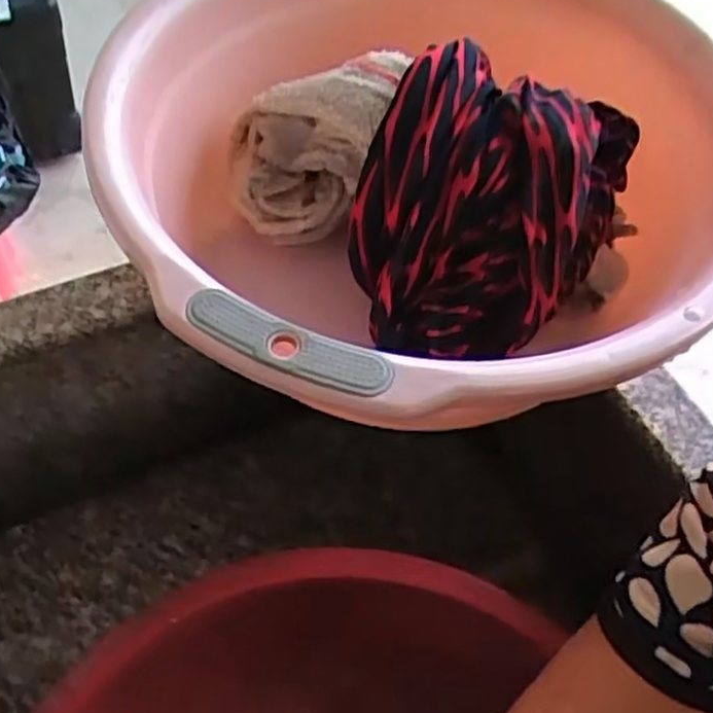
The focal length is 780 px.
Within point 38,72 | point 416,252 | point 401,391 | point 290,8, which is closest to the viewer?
point 401,391

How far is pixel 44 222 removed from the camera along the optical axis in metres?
1.350

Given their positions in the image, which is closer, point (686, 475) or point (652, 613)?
point (652, 613)

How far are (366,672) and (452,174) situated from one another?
31.0cm

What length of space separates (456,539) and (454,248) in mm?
273

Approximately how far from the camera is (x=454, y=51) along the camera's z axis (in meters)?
0.408

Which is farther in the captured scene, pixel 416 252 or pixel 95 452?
pixel 95 452

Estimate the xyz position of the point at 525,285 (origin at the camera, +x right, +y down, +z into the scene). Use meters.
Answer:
(0.086, -0.037, 0.410)

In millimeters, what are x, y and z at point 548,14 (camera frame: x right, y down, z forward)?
(131, -234, 546)

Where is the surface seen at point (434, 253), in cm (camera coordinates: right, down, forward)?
(4.0, -5.3, 40.6)

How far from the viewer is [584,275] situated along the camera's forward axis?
0.443 metres

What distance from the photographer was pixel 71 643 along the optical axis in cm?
53.6

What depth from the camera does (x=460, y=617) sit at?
50.7 cm

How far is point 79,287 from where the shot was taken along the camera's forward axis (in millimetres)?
438

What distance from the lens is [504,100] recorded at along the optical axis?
1.317 feet

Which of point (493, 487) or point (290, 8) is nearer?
point (290, 8)

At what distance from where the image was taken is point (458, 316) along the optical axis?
0.410 metres

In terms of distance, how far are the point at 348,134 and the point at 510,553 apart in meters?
0.335

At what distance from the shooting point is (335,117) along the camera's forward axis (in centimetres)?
40.6

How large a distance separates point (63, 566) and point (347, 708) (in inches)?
8.99

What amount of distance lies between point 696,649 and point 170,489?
0.402m

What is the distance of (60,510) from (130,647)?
0.189 m

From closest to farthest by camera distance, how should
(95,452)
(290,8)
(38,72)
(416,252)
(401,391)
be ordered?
(401,391)
(416,252)
(290,8)
(95,452)
(38,72)
